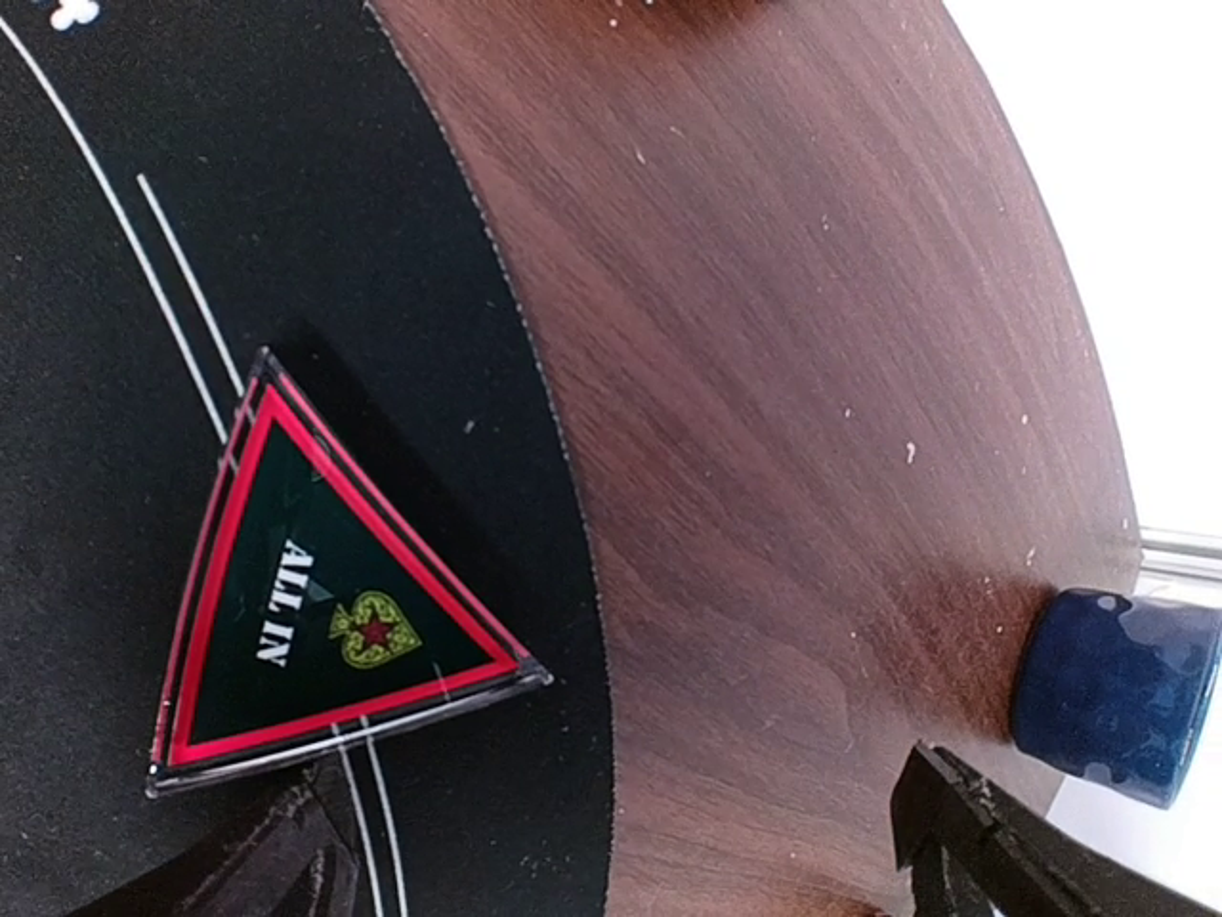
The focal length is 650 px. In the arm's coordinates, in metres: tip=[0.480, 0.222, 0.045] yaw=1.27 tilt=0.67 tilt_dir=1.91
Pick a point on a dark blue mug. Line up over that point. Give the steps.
Dark blue mug: pixel (1117, 673)
Going straight down, the gripper lands at: (554, 738)
Gap right in the picture: about 0.217 m
Gap up in the picture: about -0.038 m, after correcting for the viewing angle (in raw pixels, the point is above the landing spot)
Picture right, in the arm's axes = (cos(yaw), sin(yaw)) = (cos(1.27), sin(1.27)) = (0.296, 0.955)
Picture up, in the arm's axes = (-sin(yaw), cos(yaw)) = (-0.955, 0.296)
Move = gap right * picture right + gap up * picture up = 0.217 * (0.296, 0.955) + (-0.038) * (-0.955, 0.296) = (0.101, 0.196) m
Goal = tip + move = (0.480, 0.222) + (0.101, 0.196) = (0.581, 0.418) m
Length of the move = sqrt(0.101^2 + 0.196^2) = 0.220 m
Lined up before the move (within 0.02 m)? 0.220 >= 0.02, so no
